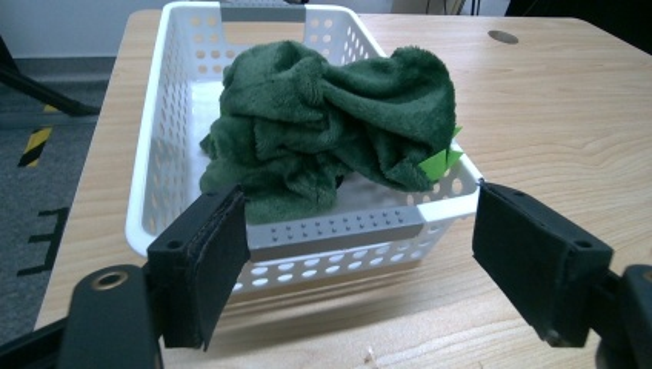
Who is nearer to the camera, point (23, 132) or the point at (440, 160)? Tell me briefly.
Should be the point at (440, 160).
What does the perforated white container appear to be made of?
Plastic
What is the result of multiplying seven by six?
Forty-two
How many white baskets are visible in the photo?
One white basket
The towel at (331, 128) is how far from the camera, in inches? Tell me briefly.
8.1 inches.
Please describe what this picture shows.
The picture shows a gripper's two black jaws in front of a container and its contents, which rest on a light-coloured table.
